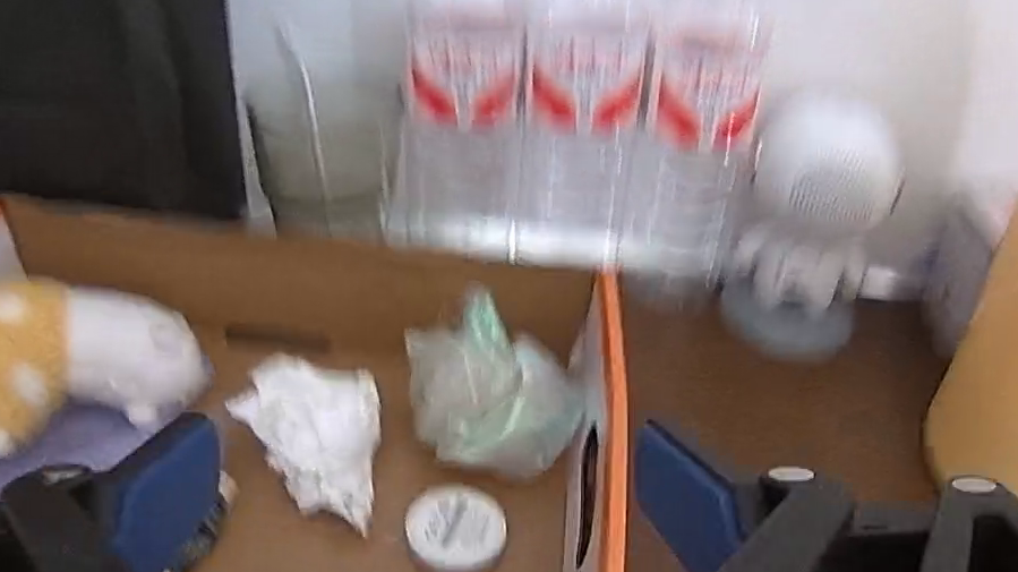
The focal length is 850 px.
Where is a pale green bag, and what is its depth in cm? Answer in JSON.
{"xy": [490, 389], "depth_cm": 33.6}
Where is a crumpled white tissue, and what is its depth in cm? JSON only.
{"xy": [321, 423], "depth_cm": 34.4}
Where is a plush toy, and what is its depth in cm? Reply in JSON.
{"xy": [66, 355], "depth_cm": 35.8}
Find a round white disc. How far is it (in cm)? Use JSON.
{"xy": [456, 530], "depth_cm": 32.2}
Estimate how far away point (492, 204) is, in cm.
45.1
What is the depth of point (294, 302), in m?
0.413
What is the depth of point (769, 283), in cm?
44.7
